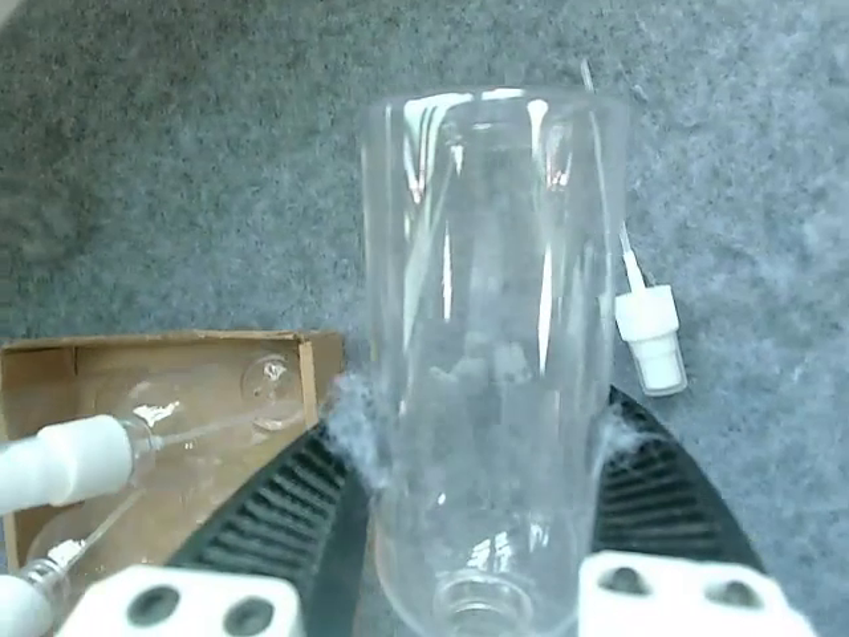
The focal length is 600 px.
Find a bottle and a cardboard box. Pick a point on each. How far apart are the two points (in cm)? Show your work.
Bottle: pixel (181, 417), depth ≈ 29.1 cm
Cardboard box: pixel (48, 368), depth ≈ 28.7 cm
Gap in the image plane ≈ 6.6 cm
Depth gap = 29.1 - 28.7 = 0.4 cm
Straight-line distance = sqrt(gap in the image plane^2 + depth gap^2) = sqrt(6.6^2 + 0.4^2) = 6.6 cm
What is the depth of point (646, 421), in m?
0.11
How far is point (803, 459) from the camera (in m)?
0.24
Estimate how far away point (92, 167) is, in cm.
29.5
